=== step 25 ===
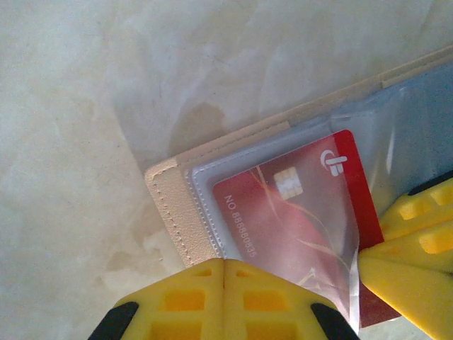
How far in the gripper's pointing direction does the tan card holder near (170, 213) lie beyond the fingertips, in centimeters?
2.2 centimeters
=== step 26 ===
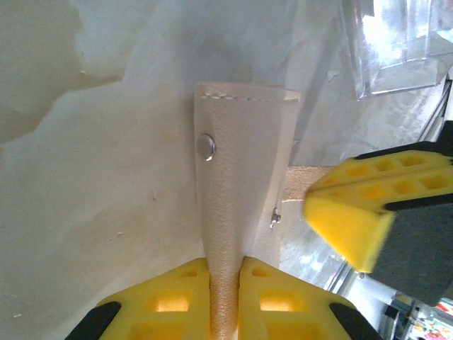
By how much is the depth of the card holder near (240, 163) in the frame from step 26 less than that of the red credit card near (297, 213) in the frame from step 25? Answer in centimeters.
3.5 centimeters
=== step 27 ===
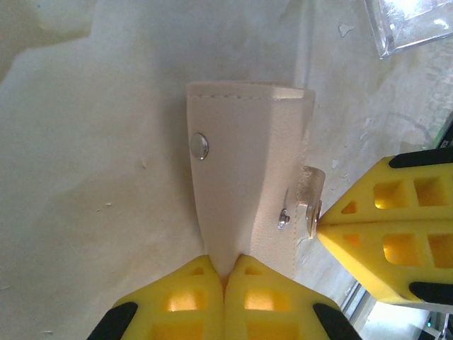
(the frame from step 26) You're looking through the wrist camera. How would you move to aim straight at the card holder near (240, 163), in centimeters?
Right by 0.4 centimeters; up by 4.3 centimeters
